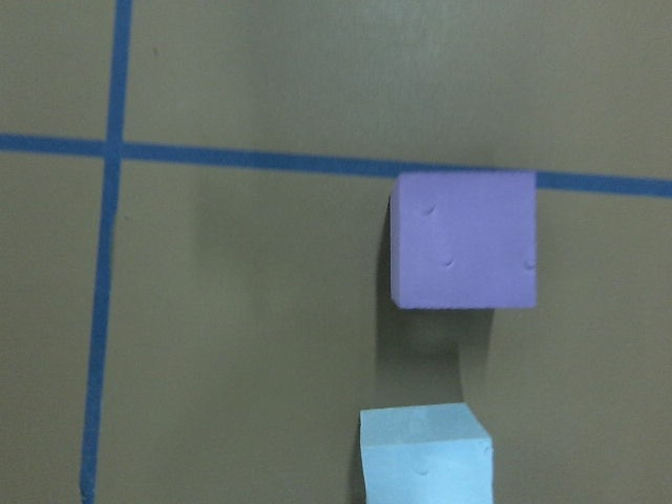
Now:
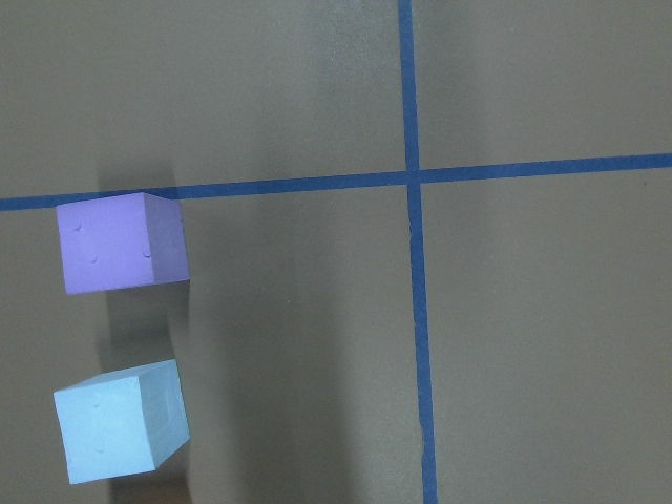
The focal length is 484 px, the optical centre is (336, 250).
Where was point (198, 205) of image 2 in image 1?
hidden
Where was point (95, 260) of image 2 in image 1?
[449, 263]
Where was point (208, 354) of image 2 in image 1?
[510, 399]
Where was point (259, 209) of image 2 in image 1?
[603, 214]
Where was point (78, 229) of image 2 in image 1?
[427, 214]
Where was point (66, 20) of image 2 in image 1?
out of view
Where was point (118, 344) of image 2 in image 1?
[385, 371]
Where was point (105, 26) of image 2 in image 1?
out of view
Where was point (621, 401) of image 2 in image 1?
out of view
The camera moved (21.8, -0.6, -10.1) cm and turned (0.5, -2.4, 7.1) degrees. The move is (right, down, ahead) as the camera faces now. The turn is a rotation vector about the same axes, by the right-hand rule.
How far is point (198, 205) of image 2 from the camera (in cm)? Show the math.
In image 1: hidden, so can't triangulate
Depth: about 37.4 cm
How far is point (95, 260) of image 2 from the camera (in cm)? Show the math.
In image 1: (449, 263)
Lens distortion: small
Without the rotation = (449, 263) rotated by (-0.5, 2.4, -7.1) degrees = (472, 252)
Disparity in x = 472 - 95 = 377 px
Pixels from centre = 472 - 336 = 136 px
Depth = (focal length * move right - pixels from centre * move ahead) / disparity = (484 * 21.8 - 136 * (-10.1)) / 377 = (10551.2 - (-1373.6)) / 377 = 11924.8 / 377 = 31.6 cm
